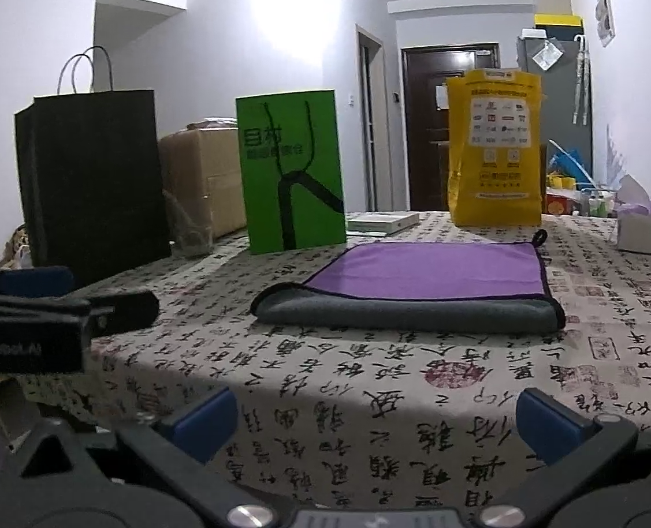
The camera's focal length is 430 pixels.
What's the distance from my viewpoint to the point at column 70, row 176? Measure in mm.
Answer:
615 millimeters
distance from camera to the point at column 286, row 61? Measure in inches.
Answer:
123.0 inches
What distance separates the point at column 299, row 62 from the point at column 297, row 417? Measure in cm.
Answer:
326.9 centimeters
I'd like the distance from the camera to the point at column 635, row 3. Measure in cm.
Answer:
129.7 centimeters
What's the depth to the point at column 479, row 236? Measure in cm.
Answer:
73.6 centimeters
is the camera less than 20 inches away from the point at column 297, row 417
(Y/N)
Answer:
Y
